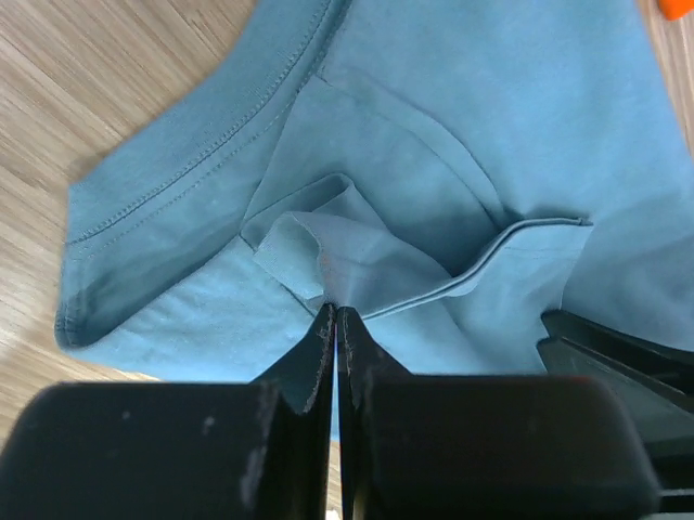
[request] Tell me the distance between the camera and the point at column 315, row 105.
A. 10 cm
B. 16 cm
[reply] B
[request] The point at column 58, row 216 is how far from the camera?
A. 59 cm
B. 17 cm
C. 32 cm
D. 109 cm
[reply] B
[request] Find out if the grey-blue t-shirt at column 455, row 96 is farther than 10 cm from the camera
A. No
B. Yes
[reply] B
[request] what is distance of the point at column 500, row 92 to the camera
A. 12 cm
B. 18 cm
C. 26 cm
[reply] B
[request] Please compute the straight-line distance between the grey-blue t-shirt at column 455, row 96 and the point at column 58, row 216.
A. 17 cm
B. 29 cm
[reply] A
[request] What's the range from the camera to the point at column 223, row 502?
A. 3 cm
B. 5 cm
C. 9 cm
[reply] A
